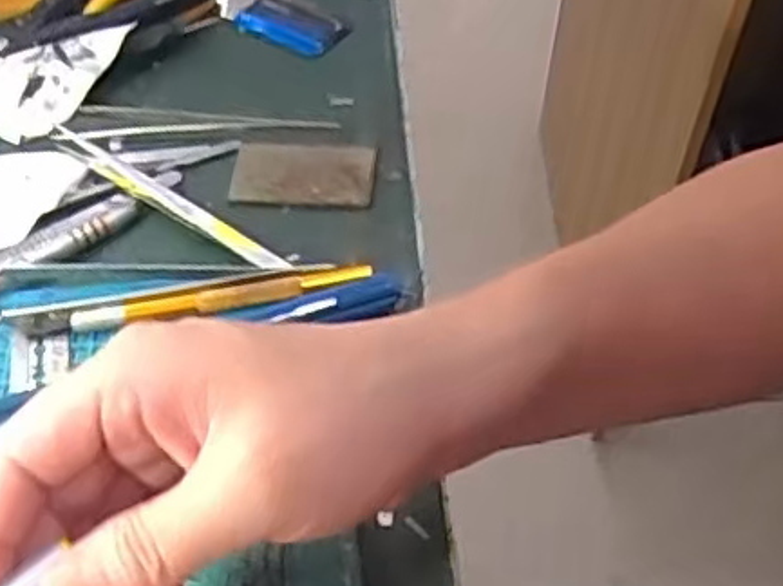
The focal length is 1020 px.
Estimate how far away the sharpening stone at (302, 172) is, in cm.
43.7
